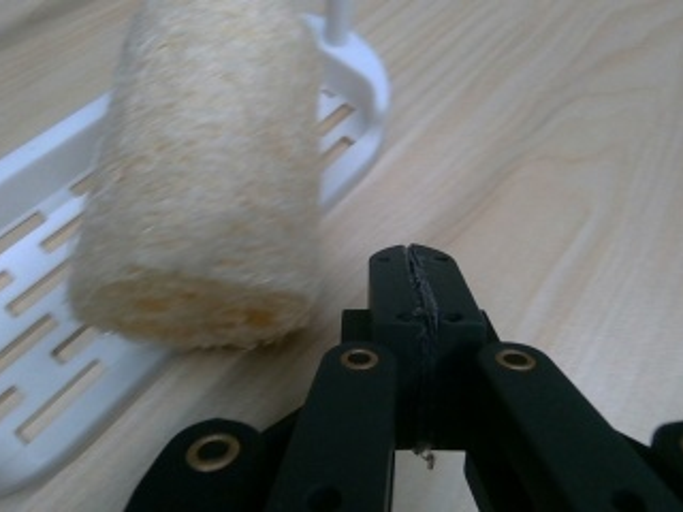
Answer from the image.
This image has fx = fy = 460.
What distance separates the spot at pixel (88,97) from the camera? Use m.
0.154 m.

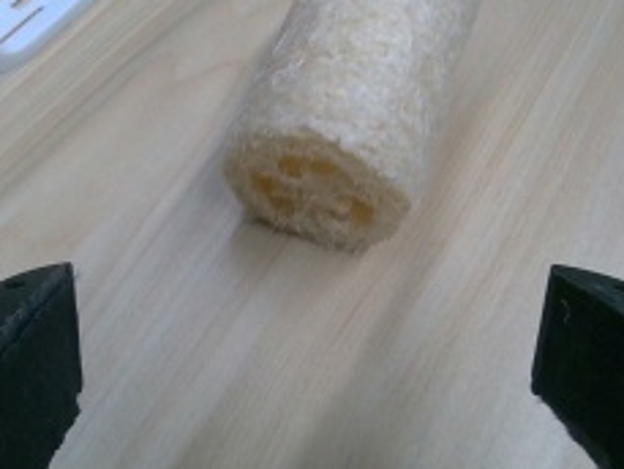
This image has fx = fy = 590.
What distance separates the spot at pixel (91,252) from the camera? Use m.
0.154 m.

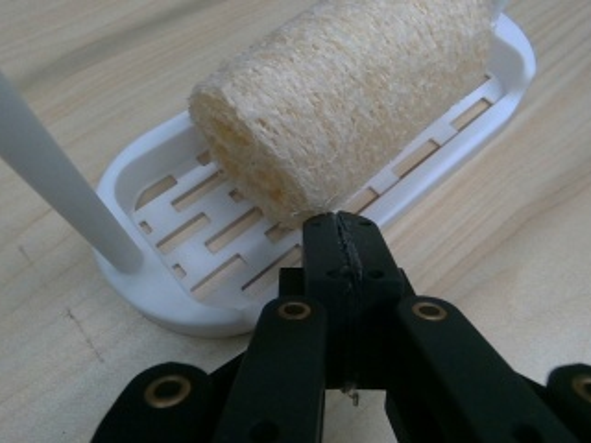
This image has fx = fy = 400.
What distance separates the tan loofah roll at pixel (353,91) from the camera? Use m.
0.099 m.

